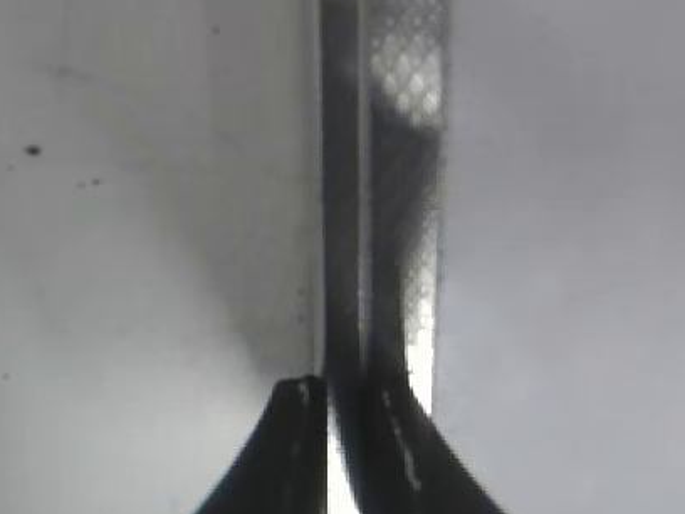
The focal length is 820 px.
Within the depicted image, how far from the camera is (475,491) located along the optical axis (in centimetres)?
8.8

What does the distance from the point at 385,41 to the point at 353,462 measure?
0.06 meters

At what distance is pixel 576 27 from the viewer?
0.347 ft

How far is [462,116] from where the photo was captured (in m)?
0.11

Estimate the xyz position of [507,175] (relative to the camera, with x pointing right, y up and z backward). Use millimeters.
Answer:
(23, 11, -113)

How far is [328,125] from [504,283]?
0.04 m

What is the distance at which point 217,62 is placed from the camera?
0.10m

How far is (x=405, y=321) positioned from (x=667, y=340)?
40mm

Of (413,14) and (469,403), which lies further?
(469,403)

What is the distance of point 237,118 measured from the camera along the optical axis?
107mm

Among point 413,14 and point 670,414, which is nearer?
point 413,14

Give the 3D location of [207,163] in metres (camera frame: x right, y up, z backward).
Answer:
(-0.018, 0.012, -0.109)

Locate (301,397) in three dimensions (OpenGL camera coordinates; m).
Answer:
(-0.006, -0.019, -0.111)

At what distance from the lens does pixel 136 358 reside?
0.398ft

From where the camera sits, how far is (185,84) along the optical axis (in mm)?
105

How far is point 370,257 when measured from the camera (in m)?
0.12

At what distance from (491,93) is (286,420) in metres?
0.05

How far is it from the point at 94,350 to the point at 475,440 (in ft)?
0.20

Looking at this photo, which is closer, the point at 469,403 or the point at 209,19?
the point at 209,19

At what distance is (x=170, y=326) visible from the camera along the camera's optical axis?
0.12 meters
